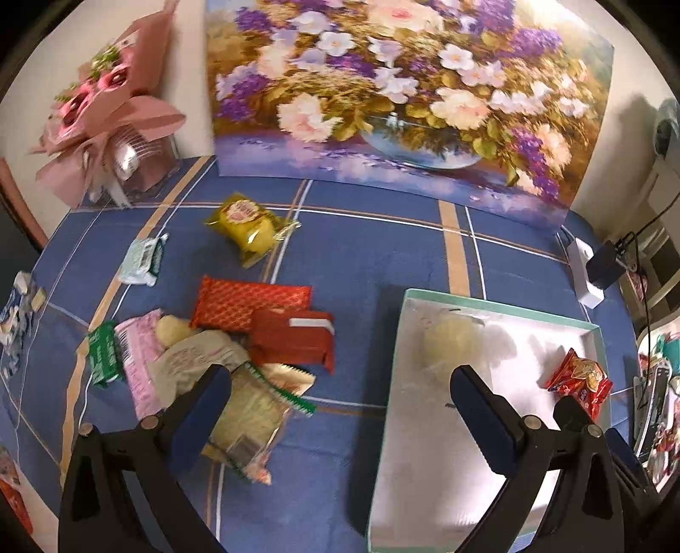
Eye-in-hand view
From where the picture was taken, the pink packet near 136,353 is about 18.5 cm away.
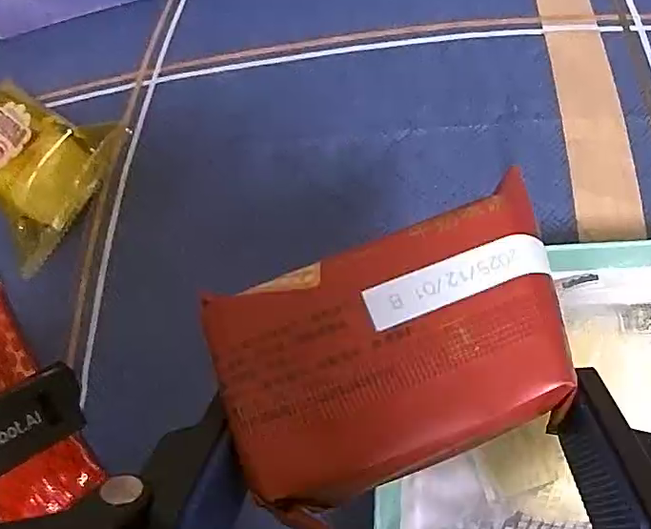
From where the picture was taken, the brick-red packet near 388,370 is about 9.9 cm away.
